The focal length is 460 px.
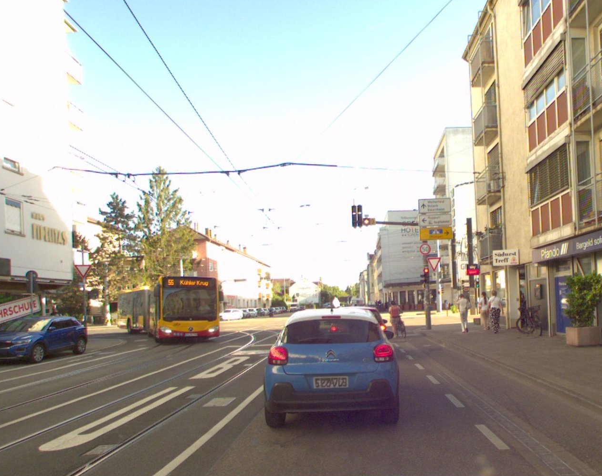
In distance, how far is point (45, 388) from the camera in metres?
10.1

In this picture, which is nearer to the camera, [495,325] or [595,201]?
[595,201]

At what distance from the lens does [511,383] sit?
753 cm

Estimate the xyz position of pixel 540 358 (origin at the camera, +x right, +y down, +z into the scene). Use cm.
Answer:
(542, 264, 946)

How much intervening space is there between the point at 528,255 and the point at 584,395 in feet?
37.0

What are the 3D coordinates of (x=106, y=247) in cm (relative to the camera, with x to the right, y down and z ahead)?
(-2412, 166, 6495)

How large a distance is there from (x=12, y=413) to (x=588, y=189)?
501 inches

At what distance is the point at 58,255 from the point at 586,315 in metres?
24.7

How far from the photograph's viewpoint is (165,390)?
9.00 metres

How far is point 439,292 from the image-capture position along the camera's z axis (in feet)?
185

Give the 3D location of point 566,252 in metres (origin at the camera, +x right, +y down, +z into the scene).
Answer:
(7.53, 0.36, 12.08)

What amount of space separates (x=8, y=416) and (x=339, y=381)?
5319 mm

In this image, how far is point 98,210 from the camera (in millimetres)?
65164

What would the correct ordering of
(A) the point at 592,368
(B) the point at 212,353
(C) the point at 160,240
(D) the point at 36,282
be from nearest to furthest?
1. (A) the point at 592,368
2. (B) the point at 212,353
3. (D) the point at 36,282
4. (C) the point at 160,240

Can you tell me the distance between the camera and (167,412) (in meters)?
7.02

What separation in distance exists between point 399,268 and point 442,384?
218 feet

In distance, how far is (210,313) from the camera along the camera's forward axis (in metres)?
21.7

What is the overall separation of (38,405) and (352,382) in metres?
5.95

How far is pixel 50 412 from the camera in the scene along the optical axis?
7588mm

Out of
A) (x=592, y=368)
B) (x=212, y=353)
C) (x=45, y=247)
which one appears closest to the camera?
(x=592, y=368)

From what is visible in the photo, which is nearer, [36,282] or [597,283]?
[597,283]

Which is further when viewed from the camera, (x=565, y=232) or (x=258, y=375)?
(x=565, y=232)

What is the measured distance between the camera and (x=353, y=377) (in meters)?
5.27
